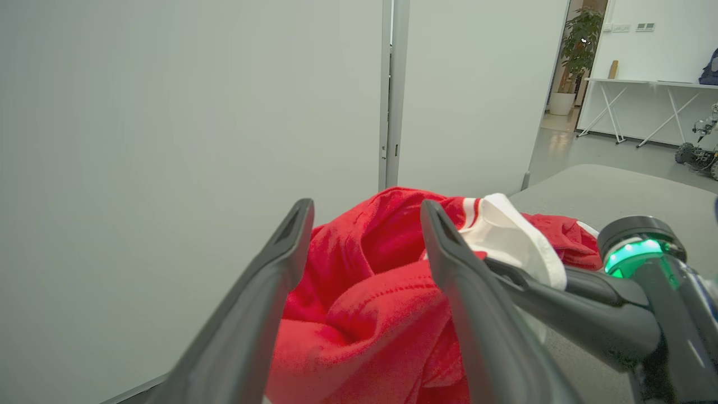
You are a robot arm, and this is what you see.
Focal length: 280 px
- Guess how far the red fabric located at (x=359, y=303) is from the lens. I need it in inches.
- 5.4in
- Give me the range from the camera to point (x=642, y=153). I need it in inches.
- 114.4in
- is point (x=451, y=174) behind point (x=280, y=63) depth-wise
- Yes
- Of point (x=132, y=348) and point (x=84, y=68), which has the smaller depth?
- Point (x=84, y=68)
- So how far away from us is point (x=488, y=46) in this picture (inches)?
- 35.9in
